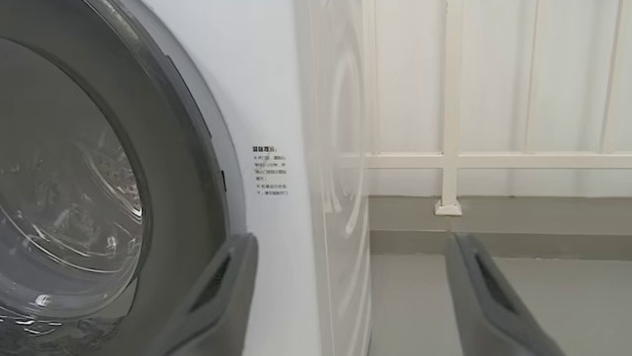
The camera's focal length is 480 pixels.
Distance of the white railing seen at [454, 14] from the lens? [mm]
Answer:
About 1075 millimeters from the camera.
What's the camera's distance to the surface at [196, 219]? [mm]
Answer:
Roughly 413 millimeters from the viewpoint.
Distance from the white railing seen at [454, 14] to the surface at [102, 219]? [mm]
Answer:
About 880 millimeters, straight-line.
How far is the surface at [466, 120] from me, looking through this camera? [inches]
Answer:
The surface at [466, 120] sits about 51.2 inches away.
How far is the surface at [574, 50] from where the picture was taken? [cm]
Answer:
It's roughly 118.5 centimeters from the lens.
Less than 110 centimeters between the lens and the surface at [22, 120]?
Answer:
yep
